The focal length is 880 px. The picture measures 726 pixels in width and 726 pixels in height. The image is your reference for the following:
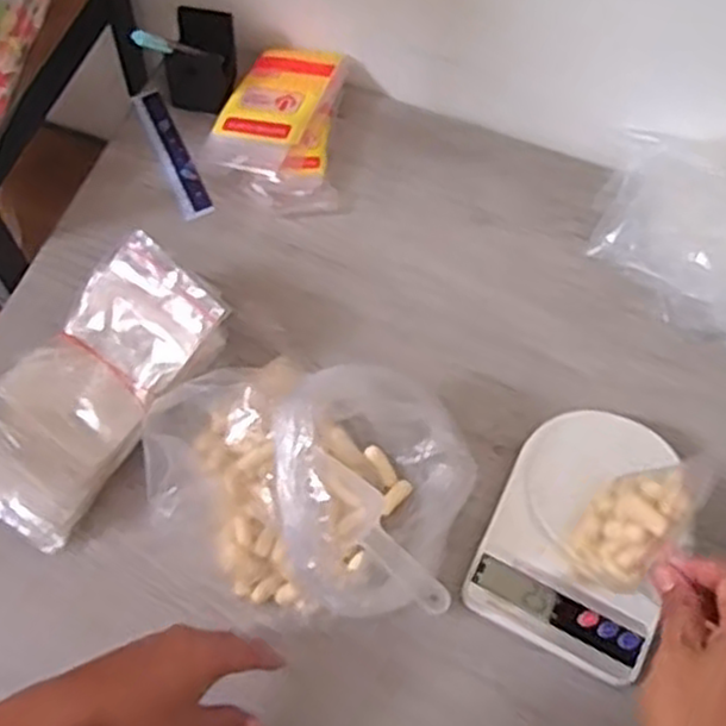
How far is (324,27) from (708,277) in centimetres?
42.0

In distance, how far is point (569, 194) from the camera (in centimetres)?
81.3

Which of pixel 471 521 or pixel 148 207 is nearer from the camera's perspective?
pixel 471 521

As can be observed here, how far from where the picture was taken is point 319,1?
83.0 centimetres

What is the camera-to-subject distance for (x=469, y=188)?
2.693 ft

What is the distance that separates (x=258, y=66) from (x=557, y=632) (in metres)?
0.557

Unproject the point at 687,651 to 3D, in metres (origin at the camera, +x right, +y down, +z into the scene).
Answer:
(0.165, 0.148, 0.490)

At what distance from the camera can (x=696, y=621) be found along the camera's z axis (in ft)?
1.672

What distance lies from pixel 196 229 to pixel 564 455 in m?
0.369

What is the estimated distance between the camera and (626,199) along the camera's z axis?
0.772 metres

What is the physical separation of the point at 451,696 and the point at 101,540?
282 mm

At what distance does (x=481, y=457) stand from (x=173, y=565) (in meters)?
0.256

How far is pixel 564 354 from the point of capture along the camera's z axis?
2.498 ft

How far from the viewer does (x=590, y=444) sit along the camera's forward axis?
0.697 meters

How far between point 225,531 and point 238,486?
1.37 inches

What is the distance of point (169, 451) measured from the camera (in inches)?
23.84

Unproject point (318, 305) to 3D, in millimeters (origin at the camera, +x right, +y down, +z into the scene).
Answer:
(-39, -50, 755)

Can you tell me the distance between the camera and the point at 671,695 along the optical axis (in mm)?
482

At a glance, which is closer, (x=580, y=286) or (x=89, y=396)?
(x=89, y=396)

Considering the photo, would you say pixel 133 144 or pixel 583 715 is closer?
pixel 583 715

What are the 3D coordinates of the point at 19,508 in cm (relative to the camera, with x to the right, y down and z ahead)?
(-25.0, 10.6, 62.4)
